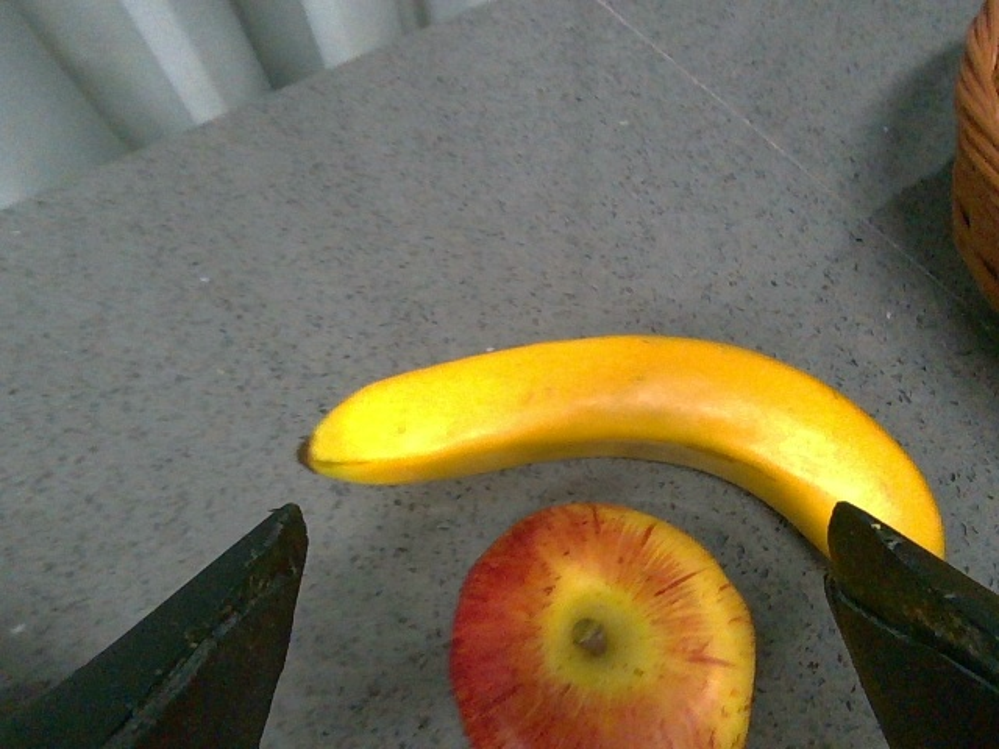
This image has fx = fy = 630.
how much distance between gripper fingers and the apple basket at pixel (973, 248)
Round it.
~8 inches
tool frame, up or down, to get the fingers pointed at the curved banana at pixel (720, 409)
down
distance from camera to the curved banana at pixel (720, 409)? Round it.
~7 inches
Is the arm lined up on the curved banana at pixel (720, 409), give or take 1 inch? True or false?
false
